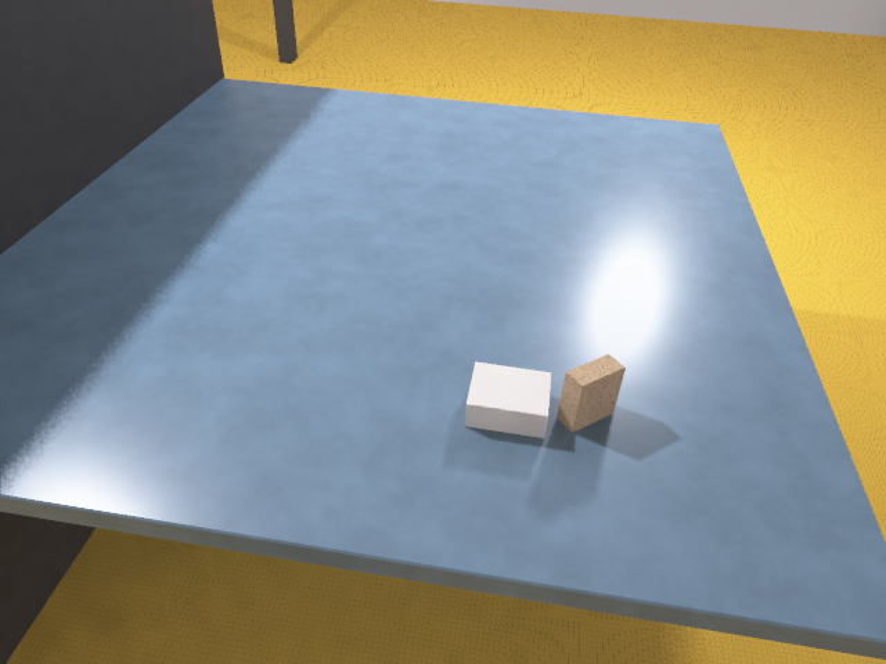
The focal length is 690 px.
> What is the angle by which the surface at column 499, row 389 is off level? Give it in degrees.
0 deg
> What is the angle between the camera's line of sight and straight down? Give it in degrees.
51 deg
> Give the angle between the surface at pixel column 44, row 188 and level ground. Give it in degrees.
90 deg
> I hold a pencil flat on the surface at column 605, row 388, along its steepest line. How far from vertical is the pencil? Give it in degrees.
0 deg
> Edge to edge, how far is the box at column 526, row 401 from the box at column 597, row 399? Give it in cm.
1.2 cm
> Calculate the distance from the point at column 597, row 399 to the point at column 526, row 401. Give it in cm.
7.9 cm
